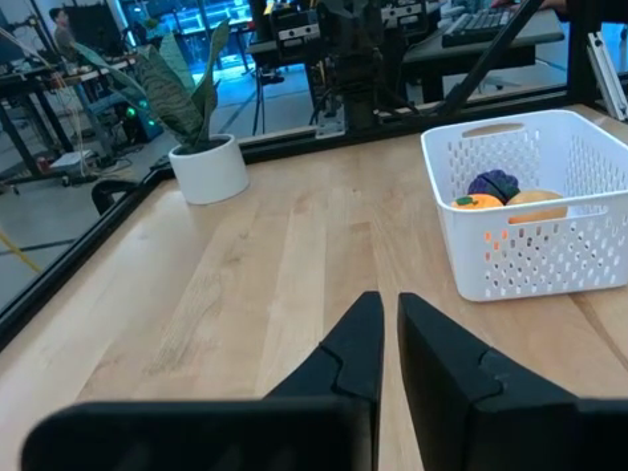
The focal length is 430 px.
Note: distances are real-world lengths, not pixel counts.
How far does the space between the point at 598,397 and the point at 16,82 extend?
452.8cm

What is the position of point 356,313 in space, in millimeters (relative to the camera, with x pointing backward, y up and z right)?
(-91, -17, 9)

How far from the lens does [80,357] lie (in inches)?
14.99

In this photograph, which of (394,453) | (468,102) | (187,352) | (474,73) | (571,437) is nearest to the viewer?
(571,437)

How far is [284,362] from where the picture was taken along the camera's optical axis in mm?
318

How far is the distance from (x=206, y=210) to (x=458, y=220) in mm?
408

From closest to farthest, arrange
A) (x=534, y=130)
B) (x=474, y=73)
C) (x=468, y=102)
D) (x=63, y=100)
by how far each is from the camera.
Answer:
(x=534, y=130)
(x=474, y=73)
(x=468, y=102)
(x=63, y=100)

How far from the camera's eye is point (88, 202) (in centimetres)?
339.3

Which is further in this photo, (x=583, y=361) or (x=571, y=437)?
(x=583, y=361)

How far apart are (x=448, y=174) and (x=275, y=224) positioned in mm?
209

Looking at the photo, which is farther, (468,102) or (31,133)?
(31,133)

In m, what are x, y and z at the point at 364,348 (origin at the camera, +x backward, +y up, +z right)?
(-0.073, -0.019, 0.009)

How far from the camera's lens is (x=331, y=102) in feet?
2.692

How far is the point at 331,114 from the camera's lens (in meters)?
0.832

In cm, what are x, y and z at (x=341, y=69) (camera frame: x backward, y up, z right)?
(-66.8, 25.8, 4.5)

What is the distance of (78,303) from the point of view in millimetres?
460

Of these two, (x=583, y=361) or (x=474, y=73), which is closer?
(x=583, y=361)

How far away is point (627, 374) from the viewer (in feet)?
0.777

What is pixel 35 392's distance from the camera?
35.4 cm

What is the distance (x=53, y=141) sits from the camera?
3904 millimetres

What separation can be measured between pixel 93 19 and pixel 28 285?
446.3cm

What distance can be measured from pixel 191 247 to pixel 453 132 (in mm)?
323

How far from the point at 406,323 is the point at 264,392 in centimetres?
23.4
